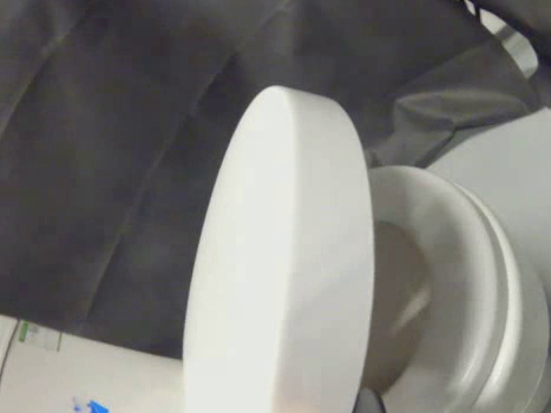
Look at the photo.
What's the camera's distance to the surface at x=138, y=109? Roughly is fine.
Roughly 78 centimetres.
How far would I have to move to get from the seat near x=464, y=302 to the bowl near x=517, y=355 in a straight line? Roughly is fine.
Roughly 5 centimetres.
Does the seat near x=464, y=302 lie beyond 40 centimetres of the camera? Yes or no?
No.
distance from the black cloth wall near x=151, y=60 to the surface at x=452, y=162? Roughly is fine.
Roughly 69 centimetres.
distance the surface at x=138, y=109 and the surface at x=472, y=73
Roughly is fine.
Roughly 72 centimetres.
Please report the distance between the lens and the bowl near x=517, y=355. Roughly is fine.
Roughly 16 centimetres.
